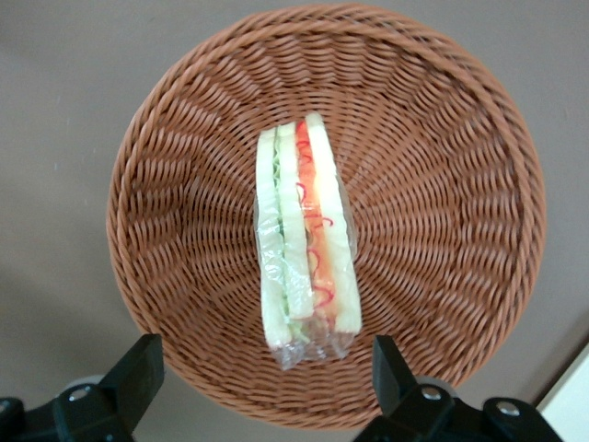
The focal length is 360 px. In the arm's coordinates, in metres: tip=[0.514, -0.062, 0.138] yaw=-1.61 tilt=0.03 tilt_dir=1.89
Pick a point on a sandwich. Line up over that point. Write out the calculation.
Sandwich: pixel (304, 248)
Spot straight below the gripper: (272, 328)
Gap right in the picture ~ 0.016 m
Gap up in the picture ~ 0.035 m
Picture right, in the arm's axes = (cos(yaw), sin(yaw)) = (cos(-1.61), sin(-1.61)) = (-0.039, -0.999)
Picture up, in the arm's axes = (-sin(yaw), cos(yaw)) = (0.999, -0.039)
Move = gap right * picture right + gap up * picture up = 0.016 * (-0.039, -0.999) + 0.035 * (0.999, -0.039) = (0.034, -0.017) m
Goal = tip + move = (0.514, -0.062) + (0.034, -0.017) = (0.548, -0.079) m
Length of the move = sqrt(0.034**2 + (-0.017)**2) = 0.038 m
Lined up before moving (within 0.02 m)? 0.038 >= 0.02, so no
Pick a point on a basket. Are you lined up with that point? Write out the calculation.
Basket: pixel (184, 184)
Spot straight below the gripper: (272, 328)
Gap right in the picture ~ -0.078 m
Gap up in the picture ~ 0.063 m
Picture right, in the arm's axes = (cos(yaw), sin(yaw)) = (cos(-1.61), sin(-1.61)) = (-0.039, -0.999)
Picture up, in the arm's axes = (-sin(yaw), cos(yaw)) = (0.999, -0.039)
Move = gap right * picture right + gap up * picture up = -0.078 * (-0.039, -0.999) + 0.063 * (0.999, -0.039) = (0.066, 0.075) m
Goal = tip + move = (0.514, -0.062) + (0.066, 0.075) = (0.580, 0.013) m
Length of the move = sqrt(0.066**2 + 0.075**2) = 0.100 m
Lined up (within 0.02 m)? 0.100 >= 0.02, so no
